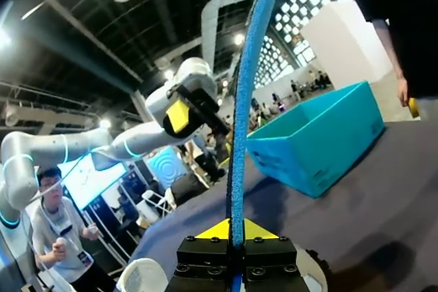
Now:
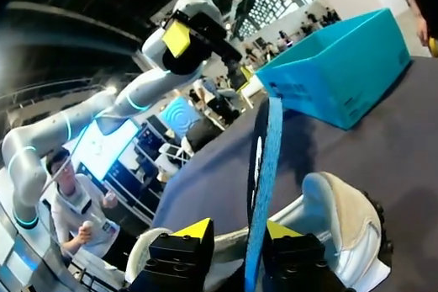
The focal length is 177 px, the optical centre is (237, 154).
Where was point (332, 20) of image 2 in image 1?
[324, 84]
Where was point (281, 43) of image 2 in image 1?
[272, 105]
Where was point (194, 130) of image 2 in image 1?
[179, 183]
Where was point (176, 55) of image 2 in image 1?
[175, 130]
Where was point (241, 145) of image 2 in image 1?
[222, 205]
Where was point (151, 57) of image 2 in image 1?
[152, 112]
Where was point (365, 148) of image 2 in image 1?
[328, 214]
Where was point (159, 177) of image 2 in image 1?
[138, 222]
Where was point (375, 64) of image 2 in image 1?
[346, 138]
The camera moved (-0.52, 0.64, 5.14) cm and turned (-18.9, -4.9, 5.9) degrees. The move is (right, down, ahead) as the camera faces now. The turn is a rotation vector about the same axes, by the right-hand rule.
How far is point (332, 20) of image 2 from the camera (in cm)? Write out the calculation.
Match in image 1: (324, 84)
Lens distortion: too large to triangulate
Depth by eye ≈ 480.5 cm
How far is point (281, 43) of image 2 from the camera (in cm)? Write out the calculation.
Match in image 1: (272, 105)
Lens distortion: too large to triangulate
Depth by eye ≈ 621.1 cm
